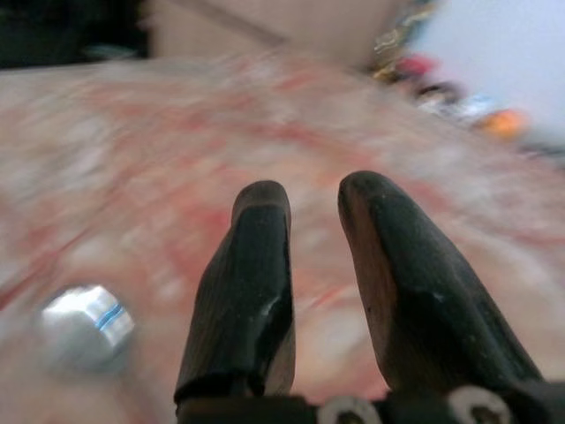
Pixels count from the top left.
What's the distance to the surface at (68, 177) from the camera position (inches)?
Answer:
12.0 in
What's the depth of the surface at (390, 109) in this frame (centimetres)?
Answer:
82.7 cm
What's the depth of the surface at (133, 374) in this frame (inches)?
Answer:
7.6 in
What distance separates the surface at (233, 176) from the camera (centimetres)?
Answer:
37.7 cm
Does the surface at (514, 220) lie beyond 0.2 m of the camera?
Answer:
Yes
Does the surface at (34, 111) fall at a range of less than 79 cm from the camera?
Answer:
Yes
